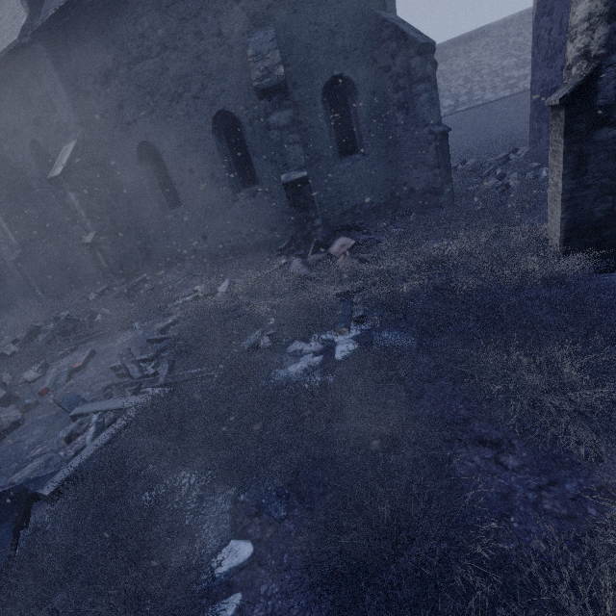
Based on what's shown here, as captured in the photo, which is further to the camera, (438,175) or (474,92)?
(474,92)

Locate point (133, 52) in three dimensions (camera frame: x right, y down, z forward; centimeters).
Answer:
(-444, -649, 783)

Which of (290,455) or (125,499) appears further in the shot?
(125,499)

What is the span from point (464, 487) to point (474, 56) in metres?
38.0

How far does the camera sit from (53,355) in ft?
22.0

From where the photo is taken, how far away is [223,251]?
9906mm

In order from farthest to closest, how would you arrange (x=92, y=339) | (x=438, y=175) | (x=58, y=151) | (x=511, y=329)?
(x=58, y=151)
(x=438, y=175)
(x=92, y=339)
(x=511, y=329)

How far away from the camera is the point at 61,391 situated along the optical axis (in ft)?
17.8

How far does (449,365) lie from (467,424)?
2.30 ft

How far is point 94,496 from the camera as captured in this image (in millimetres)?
2910

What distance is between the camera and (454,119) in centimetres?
2755

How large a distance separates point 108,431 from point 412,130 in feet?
29.4

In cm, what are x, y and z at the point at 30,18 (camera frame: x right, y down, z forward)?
(-728, -758, 807)

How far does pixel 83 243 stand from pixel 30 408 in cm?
595

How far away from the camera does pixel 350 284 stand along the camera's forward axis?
5.67 meters

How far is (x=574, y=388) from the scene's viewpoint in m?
2.46

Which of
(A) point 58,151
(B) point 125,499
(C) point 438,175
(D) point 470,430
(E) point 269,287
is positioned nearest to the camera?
(D) point 470,430

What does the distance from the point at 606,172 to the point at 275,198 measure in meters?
6.64

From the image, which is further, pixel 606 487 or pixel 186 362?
pixel 186 362

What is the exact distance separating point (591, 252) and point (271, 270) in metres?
5.87

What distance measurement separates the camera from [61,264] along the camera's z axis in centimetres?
1210

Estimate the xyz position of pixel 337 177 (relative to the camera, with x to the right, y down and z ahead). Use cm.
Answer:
(79, -353, 834)

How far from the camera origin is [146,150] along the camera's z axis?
9.30 metres
